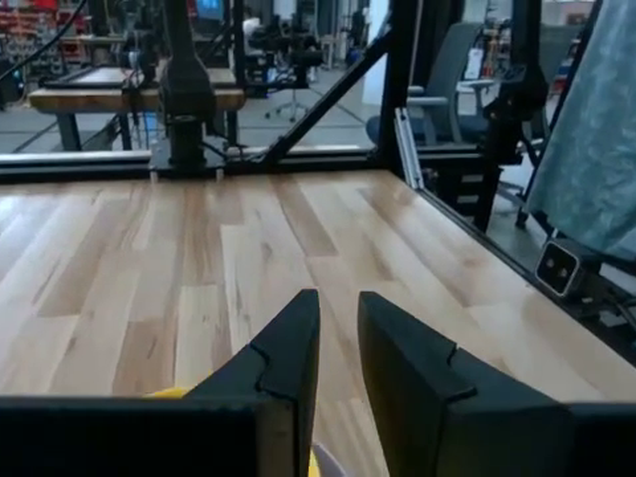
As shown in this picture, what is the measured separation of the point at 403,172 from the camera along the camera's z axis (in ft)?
2.516

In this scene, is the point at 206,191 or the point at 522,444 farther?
the point at 206,191

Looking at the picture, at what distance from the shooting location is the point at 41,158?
746mm

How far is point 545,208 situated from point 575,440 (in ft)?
7.872

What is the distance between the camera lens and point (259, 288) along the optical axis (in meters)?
0.436

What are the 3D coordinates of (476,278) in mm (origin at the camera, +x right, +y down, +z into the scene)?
(171, 44, 472)

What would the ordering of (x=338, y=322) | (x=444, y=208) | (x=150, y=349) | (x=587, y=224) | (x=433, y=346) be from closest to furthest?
(x=433, y=346), (x=150, y=349), (x=338, y=322), (x=444, y=208), (x=587, y=224)

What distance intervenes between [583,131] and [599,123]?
0.080 m

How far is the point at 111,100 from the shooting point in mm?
1527

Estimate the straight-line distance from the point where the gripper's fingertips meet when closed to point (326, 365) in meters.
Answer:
0.244

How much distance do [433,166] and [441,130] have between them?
1.087m

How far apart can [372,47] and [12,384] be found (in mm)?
665

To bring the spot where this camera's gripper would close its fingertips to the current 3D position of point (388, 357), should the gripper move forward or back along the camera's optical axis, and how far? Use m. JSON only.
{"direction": "back", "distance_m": 0.030}

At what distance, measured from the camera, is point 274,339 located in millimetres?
76

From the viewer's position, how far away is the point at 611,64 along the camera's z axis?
180.9 cm

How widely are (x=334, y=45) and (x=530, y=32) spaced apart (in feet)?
10.825

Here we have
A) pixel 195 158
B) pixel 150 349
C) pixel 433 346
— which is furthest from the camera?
pixel 195 158

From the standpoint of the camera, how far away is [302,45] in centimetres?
318.2

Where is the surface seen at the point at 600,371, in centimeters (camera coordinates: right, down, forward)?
(22.6, 10.7, 34.8)

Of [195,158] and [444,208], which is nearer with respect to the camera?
[444,208]

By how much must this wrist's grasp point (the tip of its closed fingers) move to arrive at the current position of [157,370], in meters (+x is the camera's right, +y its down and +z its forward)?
(-0.131, 0.082, 0.216)

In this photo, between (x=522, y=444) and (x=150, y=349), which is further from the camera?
(x=150, y=349)

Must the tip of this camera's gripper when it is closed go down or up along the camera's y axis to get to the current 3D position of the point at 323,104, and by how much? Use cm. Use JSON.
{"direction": "up", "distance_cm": 24.7}

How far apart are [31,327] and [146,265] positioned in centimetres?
13.0

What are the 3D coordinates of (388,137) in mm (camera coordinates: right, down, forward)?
(126, -182, 777)

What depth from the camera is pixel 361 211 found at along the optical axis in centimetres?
63.2

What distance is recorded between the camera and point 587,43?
1.901 metres
